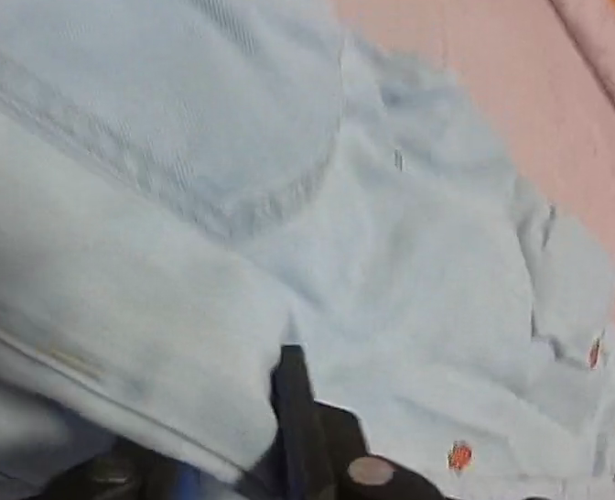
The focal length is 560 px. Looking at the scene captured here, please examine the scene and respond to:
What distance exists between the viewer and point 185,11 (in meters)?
0.155

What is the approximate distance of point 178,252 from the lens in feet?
0.371

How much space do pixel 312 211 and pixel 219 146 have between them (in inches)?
1.56

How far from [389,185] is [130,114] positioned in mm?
114

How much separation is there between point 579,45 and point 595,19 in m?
0.048

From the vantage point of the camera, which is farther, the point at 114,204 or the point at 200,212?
the point at 200,212

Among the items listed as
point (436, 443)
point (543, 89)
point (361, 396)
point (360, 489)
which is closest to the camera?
point (360, 489)

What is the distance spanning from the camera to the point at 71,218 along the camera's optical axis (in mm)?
98

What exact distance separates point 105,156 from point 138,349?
54 millimetres

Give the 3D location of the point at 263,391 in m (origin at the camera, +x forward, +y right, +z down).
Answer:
(0.102, -0.008, 0.026)

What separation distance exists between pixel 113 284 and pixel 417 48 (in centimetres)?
25.2

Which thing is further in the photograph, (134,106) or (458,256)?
(458,256)

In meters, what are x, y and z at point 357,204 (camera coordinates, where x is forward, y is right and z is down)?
(0.201, 0.018, -0.016)

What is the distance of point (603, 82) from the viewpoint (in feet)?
2.495

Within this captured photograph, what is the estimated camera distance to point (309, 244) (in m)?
0.175

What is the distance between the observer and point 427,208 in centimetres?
23.2

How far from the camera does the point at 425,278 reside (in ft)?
0.719

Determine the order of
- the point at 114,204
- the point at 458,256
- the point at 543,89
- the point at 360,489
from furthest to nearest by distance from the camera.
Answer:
the point at 543,89 → the point at 458,256 → the point at 114,204 → the point at 360,489

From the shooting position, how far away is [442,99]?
256 millimetres

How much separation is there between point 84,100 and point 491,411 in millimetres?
210

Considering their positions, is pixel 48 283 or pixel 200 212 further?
pixel 200 212

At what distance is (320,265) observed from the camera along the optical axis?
0.177 metres

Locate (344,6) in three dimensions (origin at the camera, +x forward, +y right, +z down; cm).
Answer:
(25.3, 2.0, -11.6)
